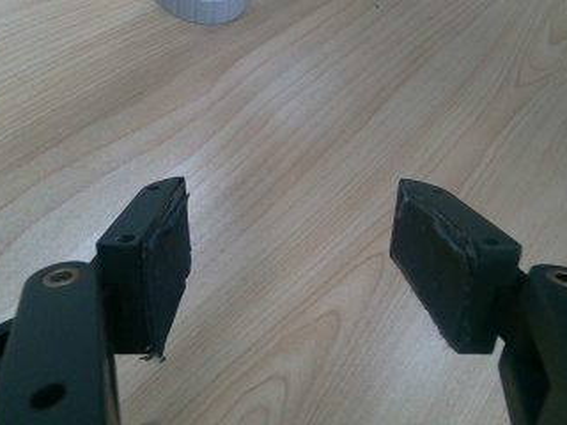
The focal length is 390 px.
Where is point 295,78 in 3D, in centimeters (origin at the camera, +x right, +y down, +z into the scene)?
(0.6, -7.7, 22.1)

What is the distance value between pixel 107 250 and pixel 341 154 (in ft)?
0.512

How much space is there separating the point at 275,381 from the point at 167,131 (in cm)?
12.4

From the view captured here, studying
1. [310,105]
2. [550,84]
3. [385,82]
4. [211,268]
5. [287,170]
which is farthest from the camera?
[550,84]

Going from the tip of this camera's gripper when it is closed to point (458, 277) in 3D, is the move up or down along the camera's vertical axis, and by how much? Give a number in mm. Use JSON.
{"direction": "down", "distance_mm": 18}

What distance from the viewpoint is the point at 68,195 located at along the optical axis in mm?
161

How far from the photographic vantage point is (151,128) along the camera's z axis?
18.4 cm

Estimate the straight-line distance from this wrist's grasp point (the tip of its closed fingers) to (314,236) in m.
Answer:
0.082

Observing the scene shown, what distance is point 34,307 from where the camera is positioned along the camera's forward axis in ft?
0.209

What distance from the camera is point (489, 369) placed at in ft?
0.612

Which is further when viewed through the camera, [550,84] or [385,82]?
[550,84]

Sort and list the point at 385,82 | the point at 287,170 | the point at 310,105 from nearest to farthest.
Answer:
the point at 287,170 → the point at 310,105 → the point at 385,82

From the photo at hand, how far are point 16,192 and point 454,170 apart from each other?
22.5cm

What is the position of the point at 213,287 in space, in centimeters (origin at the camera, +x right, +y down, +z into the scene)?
(-3.0, 3.2, 16.4)

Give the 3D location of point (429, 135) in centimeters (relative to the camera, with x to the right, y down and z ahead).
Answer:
(8.7, -4.6, 23.4)

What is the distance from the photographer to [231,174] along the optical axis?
187mm

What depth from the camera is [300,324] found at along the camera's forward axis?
0.169 meters

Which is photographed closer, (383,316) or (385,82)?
(383,316)

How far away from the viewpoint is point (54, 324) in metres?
0.060

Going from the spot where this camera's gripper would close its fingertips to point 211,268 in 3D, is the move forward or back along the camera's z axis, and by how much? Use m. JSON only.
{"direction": "forward", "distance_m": 0.059}

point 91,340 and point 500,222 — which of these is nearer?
point 91,340

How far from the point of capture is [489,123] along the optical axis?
254mm

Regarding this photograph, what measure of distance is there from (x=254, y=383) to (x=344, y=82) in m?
0.173

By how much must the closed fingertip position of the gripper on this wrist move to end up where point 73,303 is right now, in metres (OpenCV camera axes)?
(-0.037, 0.020, -0.043)

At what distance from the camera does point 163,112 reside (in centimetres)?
18.9

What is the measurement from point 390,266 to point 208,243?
0.296 feet
